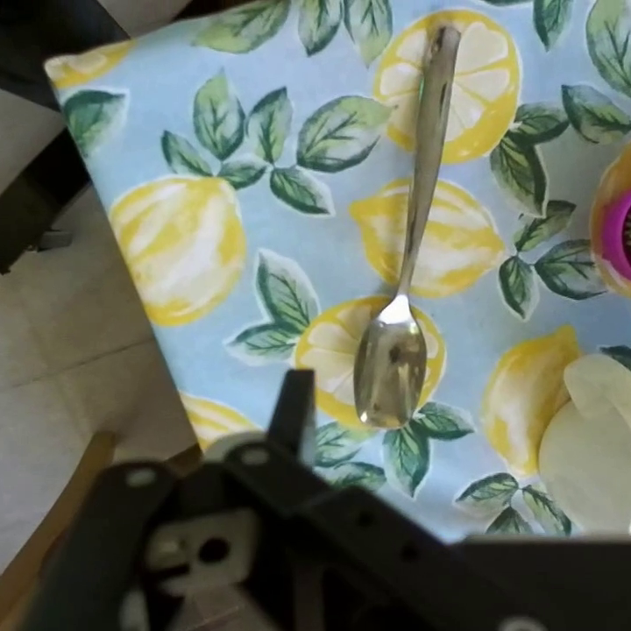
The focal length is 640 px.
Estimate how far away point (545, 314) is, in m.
0.364
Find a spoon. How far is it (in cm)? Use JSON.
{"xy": [389, 369], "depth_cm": 32.8}
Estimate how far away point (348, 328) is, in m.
0.350
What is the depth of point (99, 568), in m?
0.087
